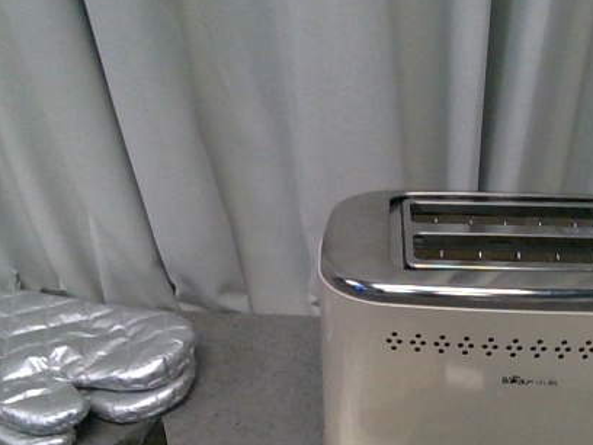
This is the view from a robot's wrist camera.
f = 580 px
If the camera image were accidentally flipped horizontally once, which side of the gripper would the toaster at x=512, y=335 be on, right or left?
Left
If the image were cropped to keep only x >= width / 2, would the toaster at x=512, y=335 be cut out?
No
